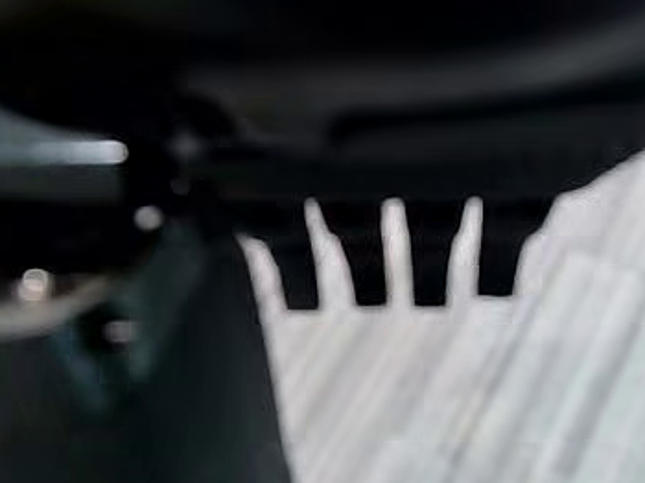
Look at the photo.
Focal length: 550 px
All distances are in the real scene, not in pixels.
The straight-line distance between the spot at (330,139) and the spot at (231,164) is 12mm.
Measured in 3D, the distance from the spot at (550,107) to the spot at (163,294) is 50mm.
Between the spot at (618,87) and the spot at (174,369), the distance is 60mm.
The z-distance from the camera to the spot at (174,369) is 72mm.
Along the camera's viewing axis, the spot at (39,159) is 67mm out.
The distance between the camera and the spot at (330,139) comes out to 63mm.
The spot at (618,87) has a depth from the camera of 54mm.
